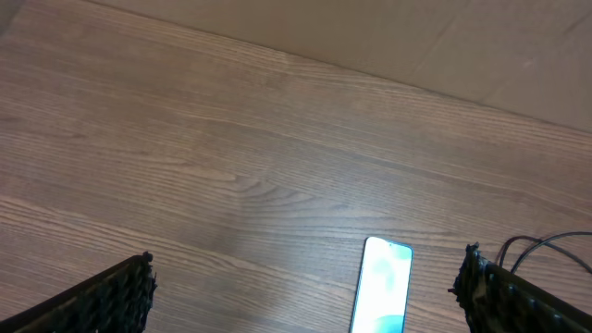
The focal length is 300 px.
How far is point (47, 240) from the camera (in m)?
0.436
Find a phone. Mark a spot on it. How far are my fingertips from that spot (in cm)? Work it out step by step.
Where the fingertips would meet: pixel (293, 273), depth ≈ 9.5 cm
Phone: pixel (387, 260), depth ≈ 46.2 cm
Ahead = object depth - fingertip depth = 46.2 - 9.5 = 36.7 cm
Right of the fingertips ≈ 14.0 cm
Down from the fingertips ≈ 11.0 cm
Straight-line distance = sqrt(ahead^2 + right^2 + down^2) = sqrt(36.7^2 + 14.0^2 + 11.0^2) = 40.8 cm
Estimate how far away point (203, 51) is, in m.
0.555
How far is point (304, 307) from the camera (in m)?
0.439
